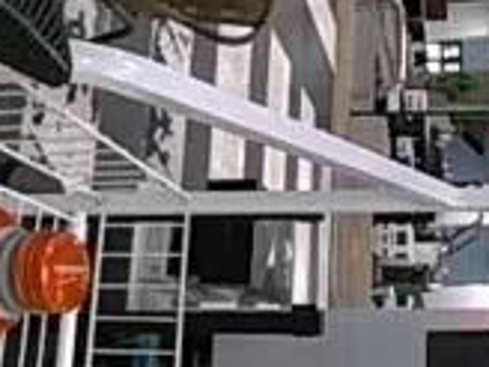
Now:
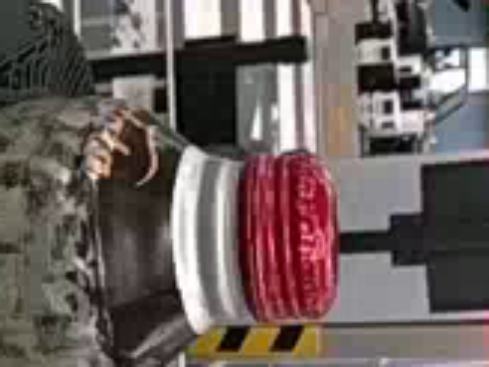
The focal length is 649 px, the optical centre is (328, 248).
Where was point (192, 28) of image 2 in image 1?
[216, 168]
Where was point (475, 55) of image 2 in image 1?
out of view
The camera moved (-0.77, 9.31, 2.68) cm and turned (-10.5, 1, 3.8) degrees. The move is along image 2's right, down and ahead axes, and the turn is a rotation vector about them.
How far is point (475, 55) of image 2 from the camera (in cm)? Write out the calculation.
Same point in image 1: out of view, so can't triangulate
Depth by eye ~ 830.8 cm
